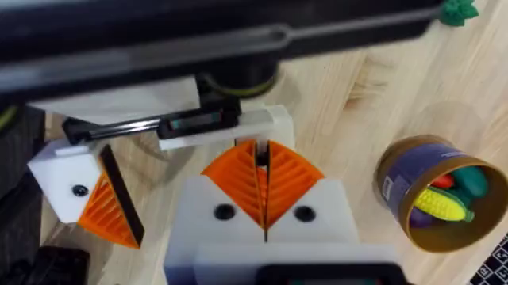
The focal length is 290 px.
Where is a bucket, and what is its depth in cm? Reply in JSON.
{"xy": [422, 157], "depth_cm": 37.5}
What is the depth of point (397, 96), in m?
0.40
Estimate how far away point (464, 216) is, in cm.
36.5
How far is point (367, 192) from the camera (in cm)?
45.8
